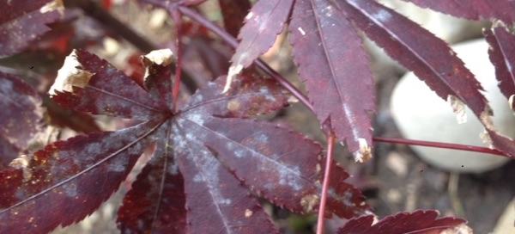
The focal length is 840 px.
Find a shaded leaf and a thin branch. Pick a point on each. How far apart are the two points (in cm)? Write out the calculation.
Shaded leaf: at (281, 167), depth ≈ 22.9 cm
Thin branch: at (441, 145), depth ≈ 22.6 cm
Difference in the image plane ≈ 4.4 cm
Depth difference = 22.9 - 22.6 = 0.3 cm
Total distance = √(difference in the image plane² + depth difference²) = √(4.4² + 0.3²) = 4.4 cm
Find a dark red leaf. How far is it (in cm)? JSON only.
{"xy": [101, 89], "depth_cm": 22.5}
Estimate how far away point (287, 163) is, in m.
0.229
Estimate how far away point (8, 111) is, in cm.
25.4
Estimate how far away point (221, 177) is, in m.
0.228
